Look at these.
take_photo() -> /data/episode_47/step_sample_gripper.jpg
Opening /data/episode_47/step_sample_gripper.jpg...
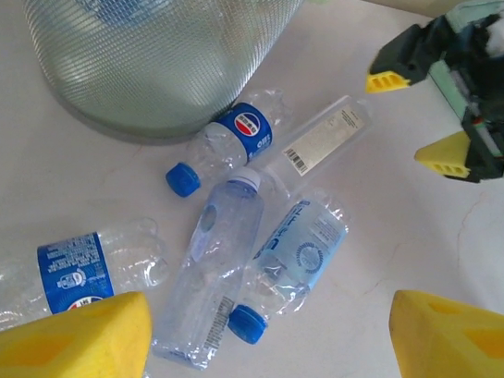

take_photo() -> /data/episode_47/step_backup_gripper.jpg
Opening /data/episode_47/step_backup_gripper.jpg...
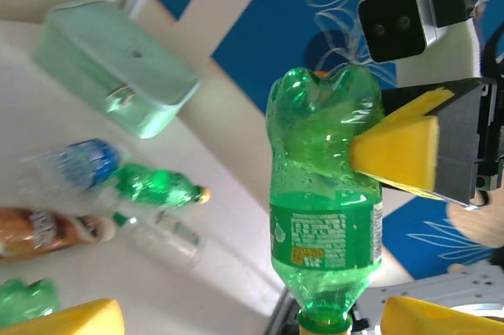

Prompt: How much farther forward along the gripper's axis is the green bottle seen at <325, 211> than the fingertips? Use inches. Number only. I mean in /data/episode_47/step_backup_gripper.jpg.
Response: 2.8

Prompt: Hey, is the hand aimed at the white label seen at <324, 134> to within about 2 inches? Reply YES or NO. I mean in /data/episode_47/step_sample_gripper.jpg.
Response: NO

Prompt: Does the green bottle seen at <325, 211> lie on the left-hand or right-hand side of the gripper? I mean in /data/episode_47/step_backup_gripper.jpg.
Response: right

